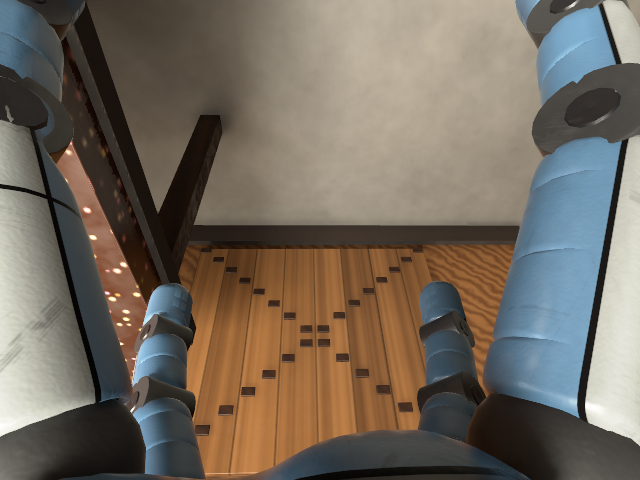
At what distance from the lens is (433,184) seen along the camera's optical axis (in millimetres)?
1398

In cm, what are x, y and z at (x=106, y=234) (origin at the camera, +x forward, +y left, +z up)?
(45.1, 24.7, 0.6)

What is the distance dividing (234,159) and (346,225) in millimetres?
493

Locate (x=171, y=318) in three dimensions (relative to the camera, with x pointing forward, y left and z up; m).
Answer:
(0.159, 0.060, -0.032)

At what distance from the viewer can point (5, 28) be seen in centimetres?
6.4

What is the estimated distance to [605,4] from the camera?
0.070 meters

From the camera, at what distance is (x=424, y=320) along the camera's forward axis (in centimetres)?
16.9

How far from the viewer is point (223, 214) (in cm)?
146.6

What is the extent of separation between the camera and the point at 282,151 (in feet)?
4.226

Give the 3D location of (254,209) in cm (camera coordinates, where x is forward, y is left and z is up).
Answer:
(145.4, 24.5, 11.4)

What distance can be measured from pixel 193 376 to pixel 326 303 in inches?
17.23

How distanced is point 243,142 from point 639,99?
127.7cm

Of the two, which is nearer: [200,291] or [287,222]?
[200,291]

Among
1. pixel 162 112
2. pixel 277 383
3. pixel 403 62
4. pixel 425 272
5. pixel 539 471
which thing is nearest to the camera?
pixel 539 471

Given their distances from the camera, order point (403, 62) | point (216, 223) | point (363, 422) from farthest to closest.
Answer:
1. point (216, 223)
2. point (403, 62)
3. point (363, 422)

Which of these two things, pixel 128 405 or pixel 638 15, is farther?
pixel 638 15

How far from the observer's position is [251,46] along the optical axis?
106.2cm

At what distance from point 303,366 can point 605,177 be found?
3.557ft

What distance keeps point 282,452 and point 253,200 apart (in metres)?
0.836

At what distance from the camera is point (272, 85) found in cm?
113.7

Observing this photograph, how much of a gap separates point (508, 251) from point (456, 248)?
195 mm

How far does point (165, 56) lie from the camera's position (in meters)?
1.074

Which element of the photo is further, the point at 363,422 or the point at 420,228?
the point at 420,228
